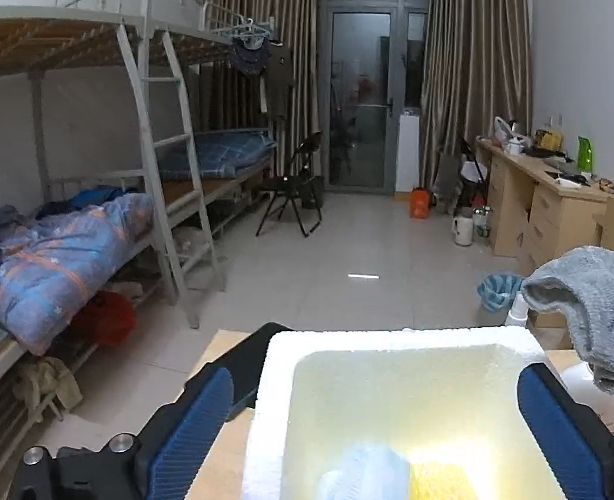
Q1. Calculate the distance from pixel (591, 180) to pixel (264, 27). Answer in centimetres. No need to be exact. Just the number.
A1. 284

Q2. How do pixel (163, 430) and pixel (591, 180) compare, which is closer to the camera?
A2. pixel (163, 430)

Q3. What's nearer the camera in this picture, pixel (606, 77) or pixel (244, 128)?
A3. pixel (606, 77)

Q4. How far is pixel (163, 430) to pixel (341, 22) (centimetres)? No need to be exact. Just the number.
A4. 381

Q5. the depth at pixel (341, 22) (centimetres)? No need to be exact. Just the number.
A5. 310

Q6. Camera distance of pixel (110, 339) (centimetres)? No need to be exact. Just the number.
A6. 146

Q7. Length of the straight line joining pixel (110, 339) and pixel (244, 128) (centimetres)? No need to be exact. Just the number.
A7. 255

